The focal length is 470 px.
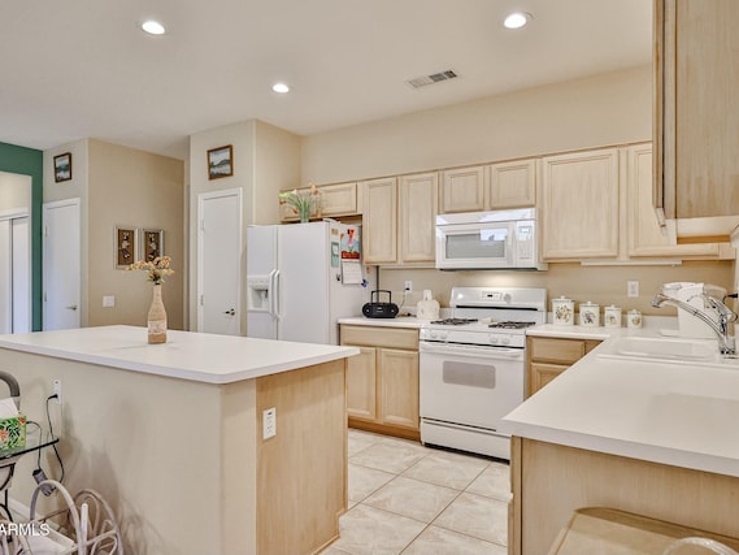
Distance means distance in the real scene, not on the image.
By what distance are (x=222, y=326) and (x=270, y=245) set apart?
106 centimetres

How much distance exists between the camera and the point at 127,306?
5406 mm

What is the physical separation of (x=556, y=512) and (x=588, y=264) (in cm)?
273

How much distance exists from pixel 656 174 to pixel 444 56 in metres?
2.71

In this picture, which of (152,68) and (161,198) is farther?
(161,198)

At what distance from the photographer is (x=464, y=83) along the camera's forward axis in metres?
3.64

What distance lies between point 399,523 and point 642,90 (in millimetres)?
3263

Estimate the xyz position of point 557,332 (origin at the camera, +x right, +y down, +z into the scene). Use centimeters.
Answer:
(123, 36, 307)

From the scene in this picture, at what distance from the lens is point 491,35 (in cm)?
293

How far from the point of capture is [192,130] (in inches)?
188

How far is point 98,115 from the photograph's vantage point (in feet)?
14.2

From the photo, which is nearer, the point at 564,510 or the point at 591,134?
the point at 564,510

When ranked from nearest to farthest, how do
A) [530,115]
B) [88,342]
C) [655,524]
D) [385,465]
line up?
[655,524], [88,342], [385,465], [530,115]

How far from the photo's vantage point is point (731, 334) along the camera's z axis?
282 cm

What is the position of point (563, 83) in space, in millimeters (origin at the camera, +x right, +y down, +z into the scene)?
(1492, -1491, 3613)

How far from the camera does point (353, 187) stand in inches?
166

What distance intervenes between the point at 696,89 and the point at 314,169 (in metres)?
4.29

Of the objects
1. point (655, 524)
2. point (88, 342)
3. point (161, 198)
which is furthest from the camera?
point (161, 198)

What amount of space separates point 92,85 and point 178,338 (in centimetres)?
240

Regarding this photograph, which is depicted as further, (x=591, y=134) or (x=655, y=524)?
(x=591, y=134)

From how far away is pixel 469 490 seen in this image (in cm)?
274

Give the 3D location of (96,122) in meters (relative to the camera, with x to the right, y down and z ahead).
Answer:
(-2.64, -1.49, 4.55)

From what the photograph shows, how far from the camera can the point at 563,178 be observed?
3.29 m
